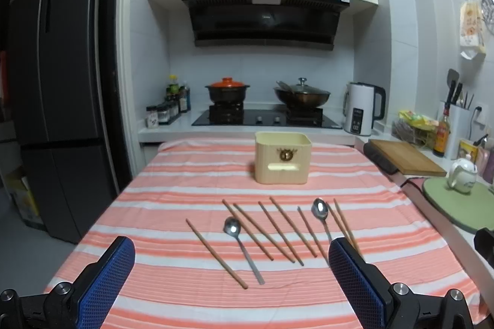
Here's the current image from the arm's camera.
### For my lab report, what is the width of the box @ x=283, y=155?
16.1 cm.

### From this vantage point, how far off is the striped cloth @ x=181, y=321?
28.7 cm.

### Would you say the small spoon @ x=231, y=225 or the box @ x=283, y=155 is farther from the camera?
The box.

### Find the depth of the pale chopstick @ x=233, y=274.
37.8 cm.

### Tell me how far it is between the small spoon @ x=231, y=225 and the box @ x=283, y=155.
26.7 cm.

